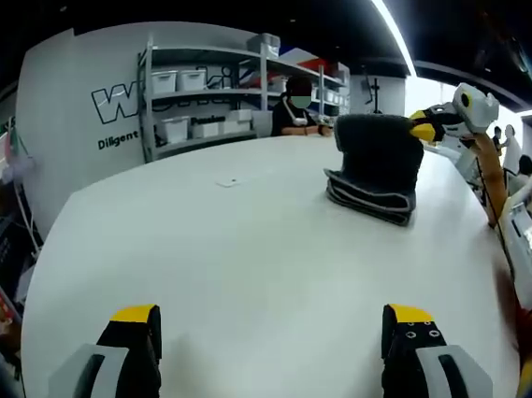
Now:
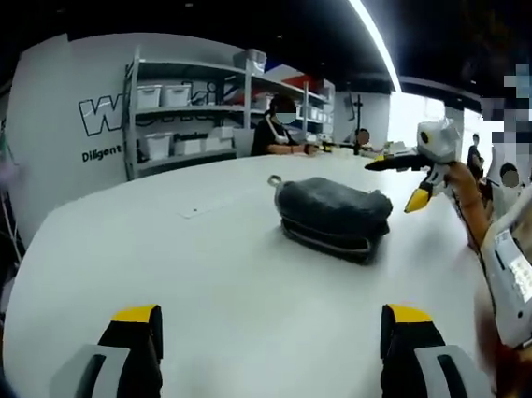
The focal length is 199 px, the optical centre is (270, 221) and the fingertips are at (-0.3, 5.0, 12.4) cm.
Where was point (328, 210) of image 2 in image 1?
[368, 171]
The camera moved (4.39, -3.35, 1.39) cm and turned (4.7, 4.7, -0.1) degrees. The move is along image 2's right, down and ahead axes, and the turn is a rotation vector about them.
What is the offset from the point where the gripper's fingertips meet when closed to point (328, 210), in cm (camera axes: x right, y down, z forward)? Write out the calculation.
Match in image 1: (368, 171)
Lens distortion: too large to triangulate
Depth ~ 25.1 cm
Right of the camera ~ 7.6 cm
Down from the camera ~ -1.5 cm
Offset = (right, down, depth) - fingertips = (7.6, -1.5, 25.1) - (-0.3, 5.0, 12.4) = (7.9, -6.5, 12.7) cm
Between the fingers? no
